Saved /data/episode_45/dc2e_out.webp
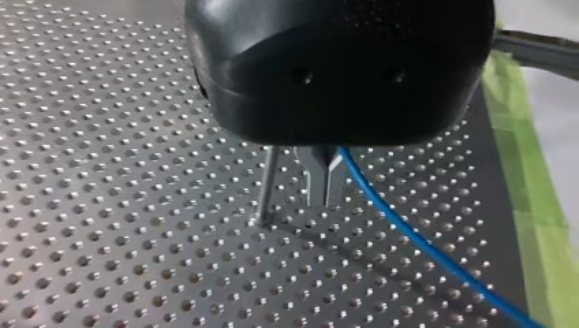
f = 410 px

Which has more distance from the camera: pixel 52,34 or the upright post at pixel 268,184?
Of the upright post at pixel 268,184 and pixel 52,34, the one with the larger depth is pixel 52,34.
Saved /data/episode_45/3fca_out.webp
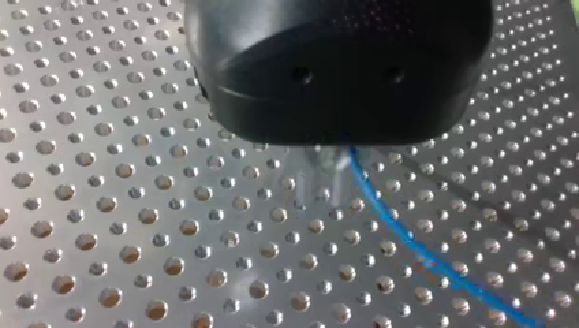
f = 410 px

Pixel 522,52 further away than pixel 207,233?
Yes.
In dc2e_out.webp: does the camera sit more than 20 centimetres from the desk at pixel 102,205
Yes.
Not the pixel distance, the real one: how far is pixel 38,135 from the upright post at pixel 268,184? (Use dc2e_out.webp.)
The vector from pixel 38,135 to the upright post at pixel 268,184 has a length of 21.4 centimetres.
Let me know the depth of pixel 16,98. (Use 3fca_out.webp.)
Seen from the camera, pixel 16,98 lies at a depth of 21.8 centimetres.
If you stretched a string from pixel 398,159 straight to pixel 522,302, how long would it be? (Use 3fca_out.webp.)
A string stretched from pixel 398,159 to pixel 522,302 would measure 10.2 centimetres.
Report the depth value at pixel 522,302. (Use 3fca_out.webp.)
In camera coordinates, pixel 522,302 has a depth of 21.9 centimetres.
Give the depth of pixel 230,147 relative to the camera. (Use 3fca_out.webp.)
Relative to the camera, pixel 230,147 sits at a depth of 23.1 centimetres.
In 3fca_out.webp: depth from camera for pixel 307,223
Pixel 307,223 appears at a camera distance of 21.7 centimetres.
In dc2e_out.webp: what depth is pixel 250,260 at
The scene depth at pixel 250,260 is 32.0 centimetres.
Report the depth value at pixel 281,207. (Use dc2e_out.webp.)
The image puts pixel 281,207 at a depth of 35.1 centimetres.
